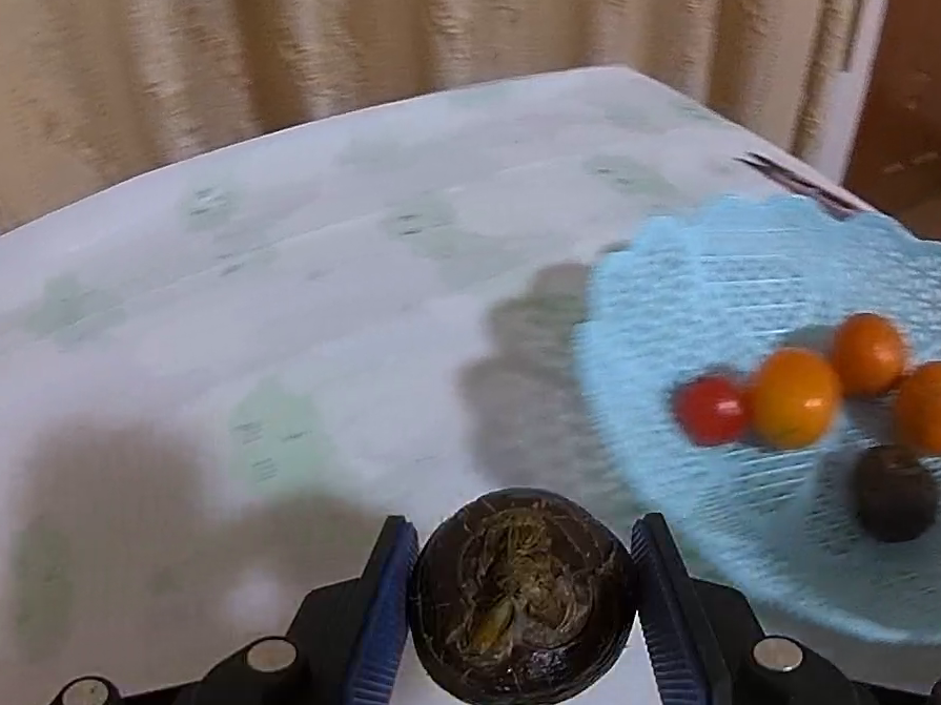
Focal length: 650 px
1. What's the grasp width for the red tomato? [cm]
2.8
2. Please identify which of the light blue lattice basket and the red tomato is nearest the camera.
red tomato
